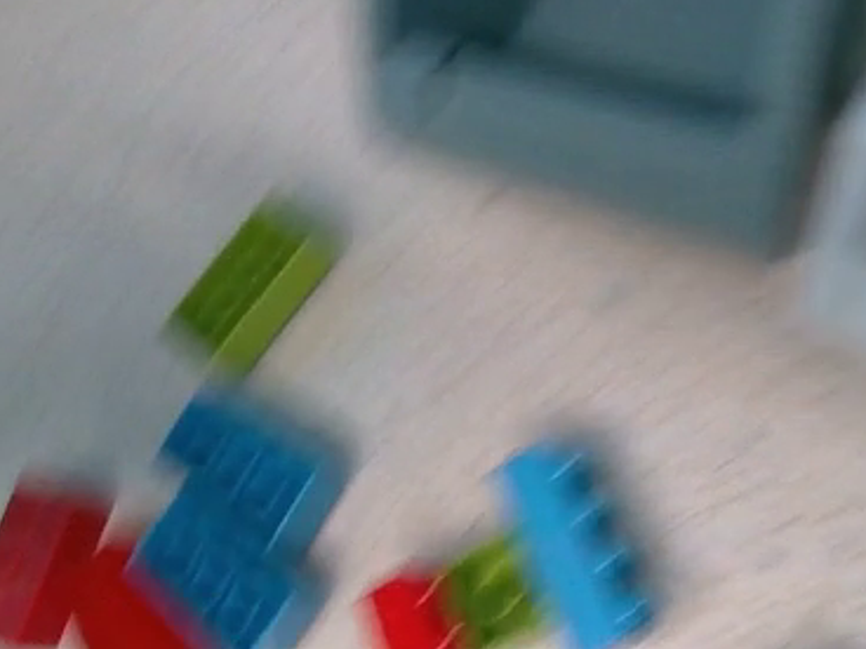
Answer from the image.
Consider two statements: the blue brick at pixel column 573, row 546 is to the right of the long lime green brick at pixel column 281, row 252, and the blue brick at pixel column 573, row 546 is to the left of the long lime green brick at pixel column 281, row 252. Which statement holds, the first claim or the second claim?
the first claim

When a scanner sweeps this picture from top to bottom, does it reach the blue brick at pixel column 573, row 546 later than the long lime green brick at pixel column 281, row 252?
yes

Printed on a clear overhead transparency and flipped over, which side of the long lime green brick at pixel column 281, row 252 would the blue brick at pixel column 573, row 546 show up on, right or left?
left

